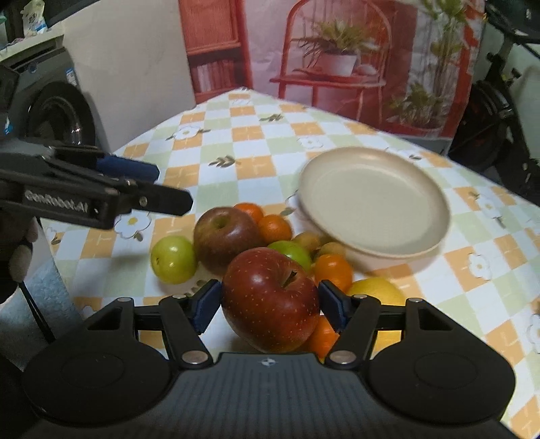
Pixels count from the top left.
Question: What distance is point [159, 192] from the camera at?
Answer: About 142mm

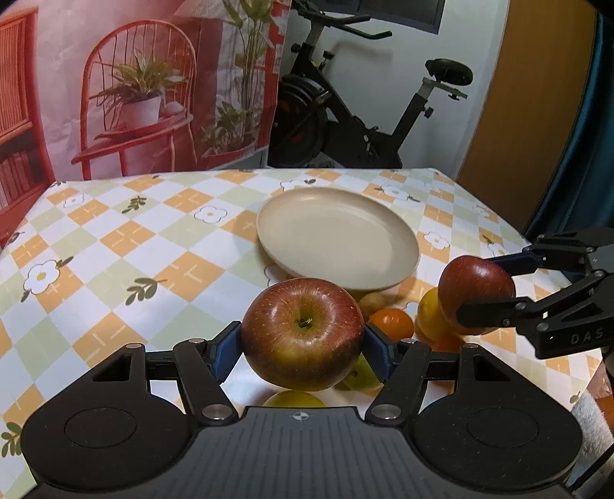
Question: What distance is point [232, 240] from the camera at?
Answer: About 327mm

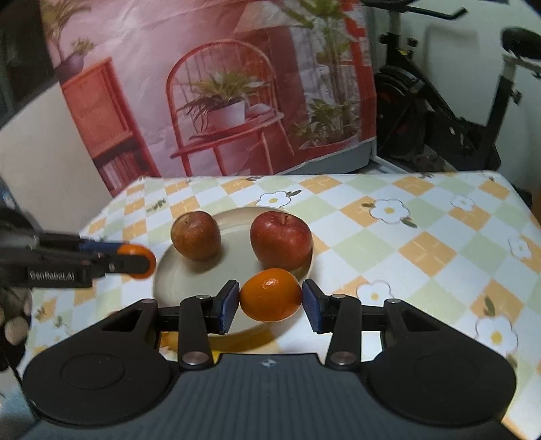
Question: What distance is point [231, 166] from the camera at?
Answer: About 966mm

